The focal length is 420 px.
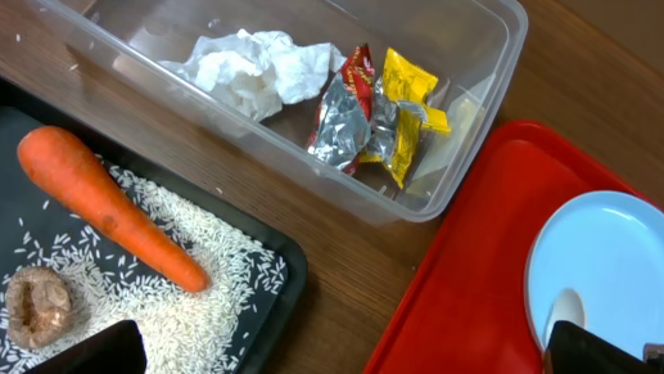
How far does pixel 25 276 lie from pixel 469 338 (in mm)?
314

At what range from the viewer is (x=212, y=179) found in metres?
0.33

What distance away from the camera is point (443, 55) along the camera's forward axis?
14.30 inches

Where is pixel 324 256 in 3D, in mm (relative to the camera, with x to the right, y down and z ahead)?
(-6, 54, 326)

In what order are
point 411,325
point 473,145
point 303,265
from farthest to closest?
1. point 411,325
2. point 303,265
3. point 473,145

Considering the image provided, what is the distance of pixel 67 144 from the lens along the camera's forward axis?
27.6 cm

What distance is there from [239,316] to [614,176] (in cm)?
35.5

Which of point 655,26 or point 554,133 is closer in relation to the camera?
point 554,133

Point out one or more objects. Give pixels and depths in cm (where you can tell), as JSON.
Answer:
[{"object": "carrot", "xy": [111, 207], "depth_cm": 27.8}, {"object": "clear tub", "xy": [452, 167]}, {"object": "black tray", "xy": [279, 265], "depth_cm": 31.5}, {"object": "tissue", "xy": [252, 67], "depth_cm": 29.1}]

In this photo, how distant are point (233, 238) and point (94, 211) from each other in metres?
0.09

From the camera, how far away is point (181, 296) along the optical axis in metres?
0.30

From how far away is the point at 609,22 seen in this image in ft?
1.42

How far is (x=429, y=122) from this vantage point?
0.29 meters

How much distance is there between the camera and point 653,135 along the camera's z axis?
1.354 feet

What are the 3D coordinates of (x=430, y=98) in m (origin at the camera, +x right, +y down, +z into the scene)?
(0.089, -0.079, 0.371)

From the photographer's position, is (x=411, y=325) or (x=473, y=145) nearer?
(x=473, y=145)

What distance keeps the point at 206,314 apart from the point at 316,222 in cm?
10.4

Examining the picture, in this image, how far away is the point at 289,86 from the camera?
0.30m
